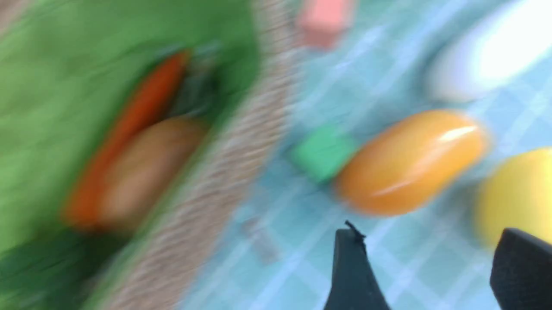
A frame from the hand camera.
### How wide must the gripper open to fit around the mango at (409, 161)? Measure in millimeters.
59 millimeters

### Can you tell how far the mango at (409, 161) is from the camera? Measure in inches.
10.8 inches

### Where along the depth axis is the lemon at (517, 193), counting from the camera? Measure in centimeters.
28.1 centimeters

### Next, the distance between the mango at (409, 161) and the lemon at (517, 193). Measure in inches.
3.3 inches

